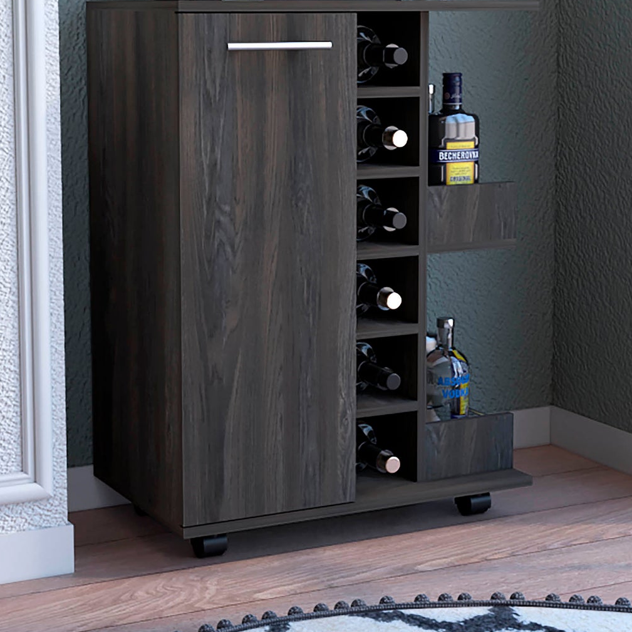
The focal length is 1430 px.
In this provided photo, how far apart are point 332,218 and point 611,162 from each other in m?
0.86

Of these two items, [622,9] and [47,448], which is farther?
[622,9]

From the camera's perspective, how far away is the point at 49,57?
96.4 inches

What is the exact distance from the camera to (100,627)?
7.70 feet

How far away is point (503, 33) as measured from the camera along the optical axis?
3215mm

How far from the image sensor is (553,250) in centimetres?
339

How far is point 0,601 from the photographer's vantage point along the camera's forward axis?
8.11 feet

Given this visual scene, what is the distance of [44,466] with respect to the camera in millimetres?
2552

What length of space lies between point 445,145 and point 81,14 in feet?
2.48

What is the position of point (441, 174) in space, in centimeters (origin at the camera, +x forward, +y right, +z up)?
(279, 25, 28)

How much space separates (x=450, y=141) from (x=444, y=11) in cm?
42

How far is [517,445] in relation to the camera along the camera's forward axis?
11.1 feet

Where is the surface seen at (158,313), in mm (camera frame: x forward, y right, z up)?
(2585, -284, 5)

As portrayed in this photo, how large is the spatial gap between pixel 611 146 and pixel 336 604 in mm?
1291

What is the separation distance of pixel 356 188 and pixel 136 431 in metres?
0.62

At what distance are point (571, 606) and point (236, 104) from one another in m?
1.01

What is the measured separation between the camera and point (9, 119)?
2.43 meters

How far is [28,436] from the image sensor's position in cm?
253

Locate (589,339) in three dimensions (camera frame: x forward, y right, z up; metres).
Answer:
(3.30, 0.63, -0.05)
